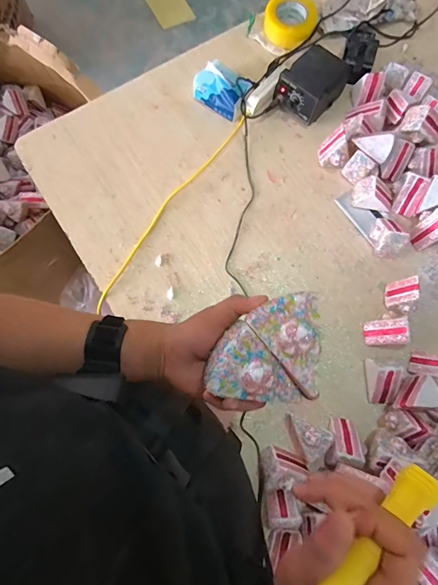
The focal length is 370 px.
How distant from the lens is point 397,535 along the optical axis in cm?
22.6

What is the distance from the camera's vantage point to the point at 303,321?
312 millimetres

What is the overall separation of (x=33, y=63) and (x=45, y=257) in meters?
0.697

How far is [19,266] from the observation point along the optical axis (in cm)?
89.3

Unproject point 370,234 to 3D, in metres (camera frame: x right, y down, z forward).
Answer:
(0.334, -0.129, 0.816)

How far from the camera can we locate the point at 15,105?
4.218ft

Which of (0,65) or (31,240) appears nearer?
(31,240)

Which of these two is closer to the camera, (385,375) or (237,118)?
(385,375)

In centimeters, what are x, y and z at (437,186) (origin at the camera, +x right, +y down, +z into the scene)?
(47.1, -22.7, 79.4)

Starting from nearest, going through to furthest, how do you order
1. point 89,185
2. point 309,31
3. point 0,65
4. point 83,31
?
point 89,185 → point 309,31 → point 0,65 → point 83,31

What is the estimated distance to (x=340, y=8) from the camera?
3.127ft

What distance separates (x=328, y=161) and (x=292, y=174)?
0.282 feet

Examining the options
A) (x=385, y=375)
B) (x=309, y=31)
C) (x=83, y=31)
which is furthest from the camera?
(x=83, y=31)

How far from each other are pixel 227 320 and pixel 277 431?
0.448 meters

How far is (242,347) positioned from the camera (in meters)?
0.320

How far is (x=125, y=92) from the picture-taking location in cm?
90.4

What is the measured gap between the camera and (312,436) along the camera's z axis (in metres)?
0.673

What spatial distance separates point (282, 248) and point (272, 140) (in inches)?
10.70

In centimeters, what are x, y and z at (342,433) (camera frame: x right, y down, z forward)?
(23.7, 27.0, 70.8)

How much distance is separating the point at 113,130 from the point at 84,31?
4.565 ft

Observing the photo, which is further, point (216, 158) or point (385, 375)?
point (216, 158)

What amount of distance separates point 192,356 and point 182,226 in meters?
0.522

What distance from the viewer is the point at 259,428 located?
2.344ft
